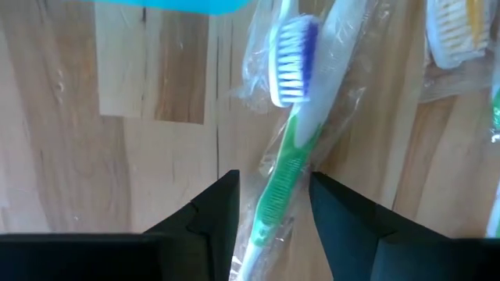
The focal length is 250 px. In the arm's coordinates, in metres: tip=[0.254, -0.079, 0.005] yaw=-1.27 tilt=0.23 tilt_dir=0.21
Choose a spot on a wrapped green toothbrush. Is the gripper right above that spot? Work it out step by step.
Wrapped green toothbrush: pixel (285, 168)
Going straight down, the gripper lands at: (274, 186)
Offset right in the picture ≈ 0.004 m
Offset up in the picture ≈ 0.008 m
Picture right, in the arm's axes = (cos(yaw), sin(yaw)) = (cos(-1.27), sin(-1.27)) = (0.296, -0.955)
Picture up, in the arm's axes = (-sin(yaw), cos(yaw)) = (0.955, 0.296)
Move = offset right × picture right + offset up × picture up = 0.004 × (0.296, -0.955) + 0.008 × (0.955, 0.296) = (0.009, -0.001) m
New position = tip + move = (0.254, -0.079) + (0.009, -0.001) = (0.263, -0.080) m
Distance to move = √(0.009² + (-0.001)²) = 0.009 m
Lined up (within 0.02 m)? 0.009 < 0.02, so yes
